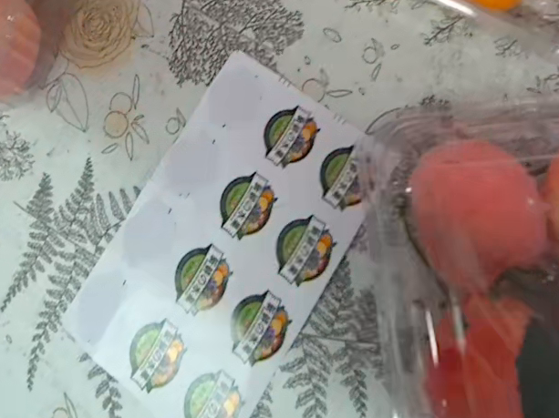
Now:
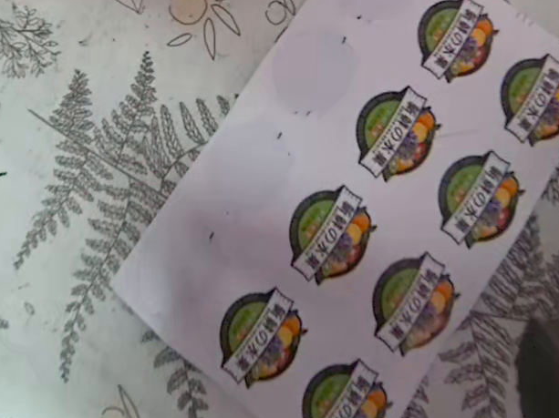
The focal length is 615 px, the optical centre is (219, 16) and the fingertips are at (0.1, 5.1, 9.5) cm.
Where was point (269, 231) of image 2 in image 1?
[161, 278]
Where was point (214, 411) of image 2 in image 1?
[126, 410]
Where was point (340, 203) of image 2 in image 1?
[208, 256]
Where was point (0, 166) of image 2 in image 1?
out of view
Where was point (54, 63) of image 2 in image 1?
[30, 169]
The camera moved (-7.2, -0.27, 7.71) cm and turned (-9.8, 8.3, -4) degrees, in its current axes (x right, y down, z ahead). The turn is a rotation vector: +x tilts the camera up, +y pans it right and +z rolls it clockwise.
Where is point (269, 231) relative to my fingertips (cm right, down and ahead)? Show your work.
In image 1: (161, 278)
Lens distortion: small
Without the rotation = (161, 278) rotated by (9.8, -8.3, 4) degrees = (61, 159)
Parallax in x = 61 - 269 = -208 px
Pixels from centre = 61 - 219 = -158 px
Depth = (focal length * move right - pixels from centre * move ahead) / parallax = (615 * (-7.2) - (-158) * 7.71) / (-208) = (-4428 - (-1218.18)) / (-208) = -3209.82 / (-208) = 15.4 cm
Right of the camera: about 1.3 cm
Down from the camera: about 5.0 cm
Offset = (right, down, depth) - fingertips = (1.3, 5.0, 15.4) - (0.1, 5.1, 9.5) = (1.2, -0.1, 5.9) cm
Between the fingers? no
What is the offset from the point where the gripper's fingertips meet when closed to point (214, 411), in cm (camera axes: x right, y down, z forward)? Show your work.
In image 1: (126, 410)
Lens distortion: small
Without the rotation = (126, 410) rotated by (9.8, -8.3, 4) degrees = (22, 276)
Parallax in x = 22 - 214 = -192 px
Pixels from centre = 22 - 219 = -197 px
Depth = (focal length * move right - pixels from centre * move ahead) / parallax = (615 * (-7.2) - (-197) * 7.71) / (-192) = (-4428 - (-1518.87)) / (-192) = -2909.13 / (-192) = 15.2 cm
Right of the camera: about -0.1 cm
Down from the camera: about 9.1 cm
Offset = (right, down, depth) - fingertips = (-0.1, 9.1, 15.2) - (0.1, 5.1, 9.5) = (-0.2, 4.0, 5.7) cm
Between the fingers? no
